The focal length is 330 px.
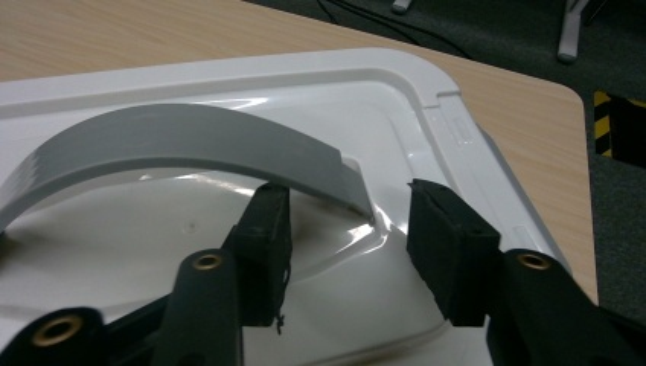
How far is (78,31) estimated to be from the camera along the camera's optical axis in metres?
0.38

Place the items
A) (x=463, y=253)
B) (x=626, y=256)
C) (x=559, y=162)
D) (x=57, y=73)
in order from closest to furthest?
(x=463, y=253)
(x=559, y=162)
(x=57, y=73)
(x=626, y=256)

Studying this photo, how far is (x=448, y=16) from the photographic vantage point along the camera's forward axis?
1557 mm

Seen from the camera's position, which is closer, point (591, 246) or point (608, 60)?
point (591, 246)

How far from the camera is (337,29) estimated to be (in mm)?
402

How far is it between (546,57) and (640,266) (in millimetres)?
925

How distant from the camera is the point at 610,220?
0.99m

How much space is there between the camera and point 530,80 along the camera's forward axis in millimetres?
366

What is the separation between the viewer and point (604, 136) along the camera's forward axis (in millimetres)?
1172

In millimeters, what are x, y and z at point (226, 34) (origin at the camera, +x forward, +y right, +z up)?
(387, -113, 174)

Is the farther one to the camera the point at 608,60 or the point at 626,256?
the point at 608,60

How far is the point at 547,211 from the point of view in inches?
10.81

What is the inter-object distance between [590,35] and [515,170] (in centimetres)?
175.4

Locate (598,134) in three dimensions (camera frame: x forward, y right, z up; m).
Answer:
(1.174, 0.985, 0.170)

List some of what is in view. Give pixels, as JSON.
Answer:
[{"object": "grey handle", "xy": [183, 141]}]

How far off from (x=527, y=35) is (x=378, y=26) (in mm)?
685

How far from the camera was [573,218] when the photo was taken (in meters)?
0.27

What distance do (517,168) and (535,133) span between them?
5.4 centimetres
